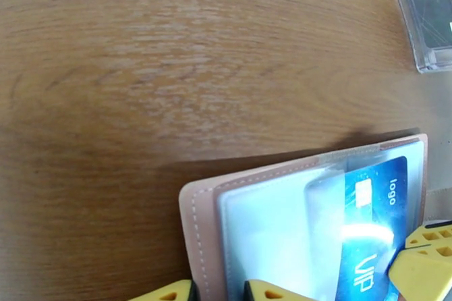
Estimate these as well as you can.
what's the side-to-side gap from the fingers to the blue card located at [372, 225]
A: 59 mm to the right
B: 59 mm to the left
A

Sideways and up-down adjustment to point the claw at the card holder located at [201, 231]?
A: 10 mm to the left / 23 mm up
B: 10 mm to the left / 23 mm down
A

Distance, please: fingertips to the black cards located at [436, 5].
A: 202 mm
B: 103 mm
A

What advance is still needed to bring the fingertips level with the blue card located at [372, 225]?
19 mm

